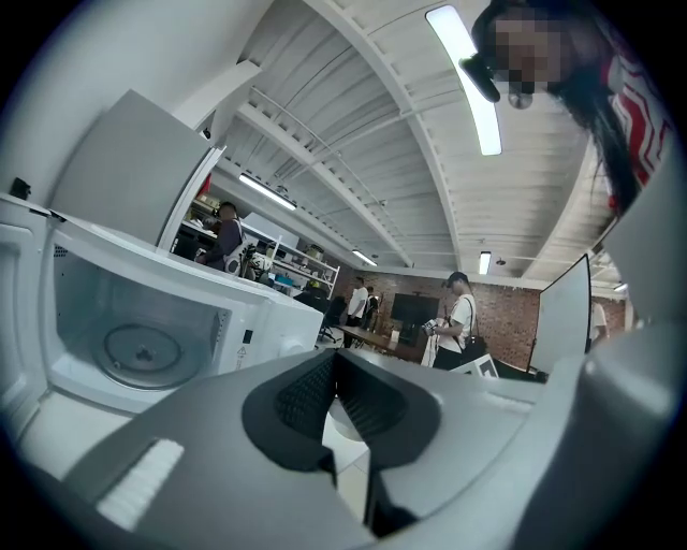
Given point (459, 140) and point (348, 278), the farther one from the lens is point (348, 278).
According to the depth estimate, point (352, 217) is 3.5 m from the camera.
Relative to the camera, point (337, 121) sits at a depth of 1.5 m.
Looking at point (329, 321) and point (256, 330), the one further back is point (329, 321).
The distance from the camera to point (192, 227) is 2.2 m.
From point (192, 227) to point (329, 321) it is 3.3 m.
